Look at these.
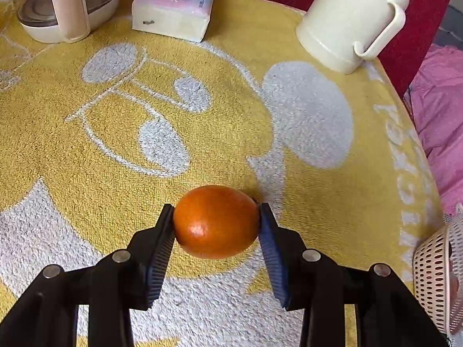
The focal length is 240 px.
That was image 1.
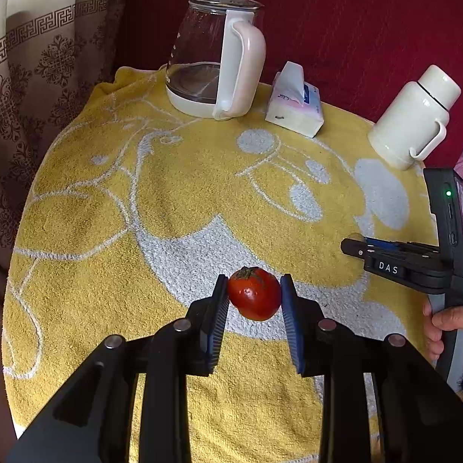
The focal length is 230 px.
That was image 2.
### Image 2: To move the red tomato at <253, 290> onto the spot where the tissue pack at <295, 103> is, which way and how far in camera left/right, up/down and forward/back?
right: 6.7 cm, up: 22.5 cm, forward: 22.7 cm

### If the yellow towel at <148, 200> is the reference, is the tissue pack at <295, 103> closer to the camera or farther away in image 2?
farther

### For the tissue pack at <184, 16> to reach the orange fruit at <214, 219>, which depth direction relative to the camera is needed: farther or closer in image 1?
closer

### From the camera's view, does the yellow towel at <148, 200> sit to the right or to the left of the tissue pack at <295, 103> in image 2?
left

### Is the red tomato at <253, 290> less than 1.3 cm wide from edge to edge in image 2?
no

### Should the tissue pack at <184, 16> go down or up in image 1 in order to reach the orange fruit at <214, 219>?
down

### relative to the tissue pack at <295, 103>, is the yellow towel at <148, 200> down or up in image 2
down

